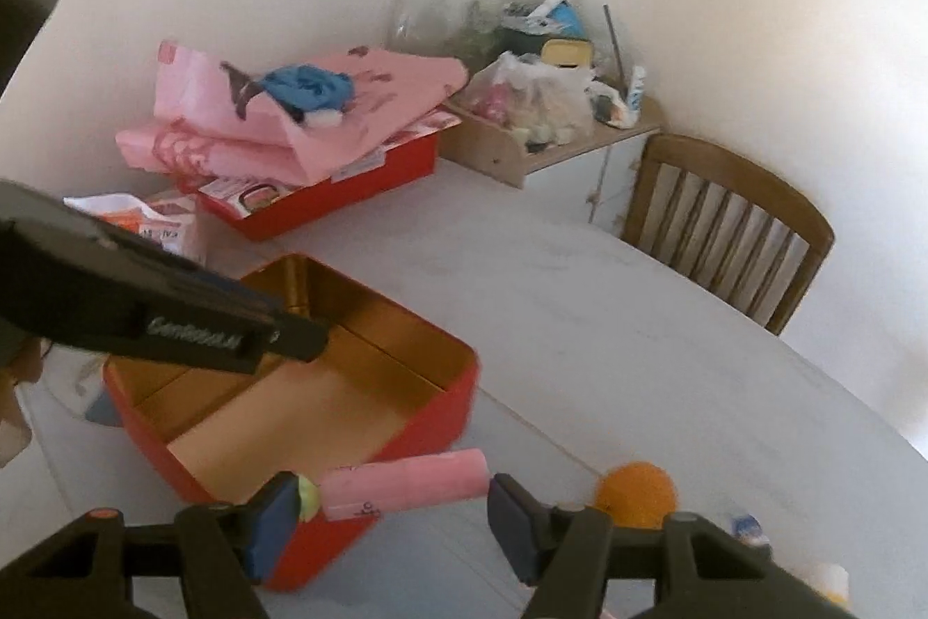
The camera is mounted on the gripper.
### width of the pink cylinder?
14 millimetres

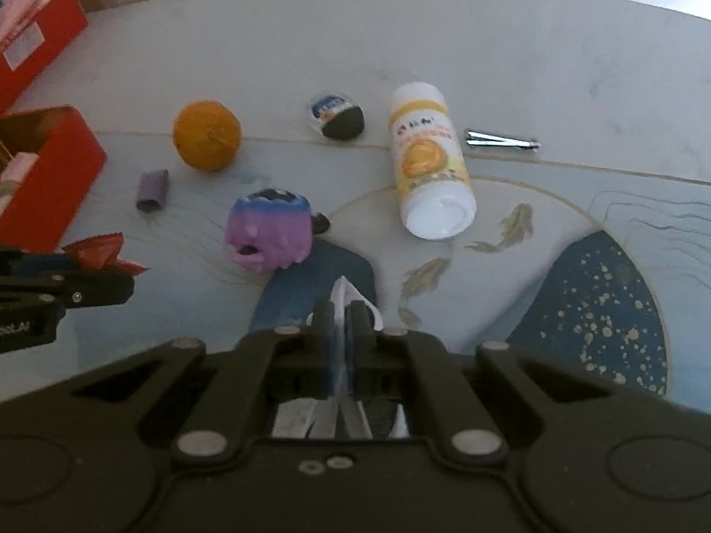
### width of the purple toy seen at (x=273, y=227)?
52 millimetres

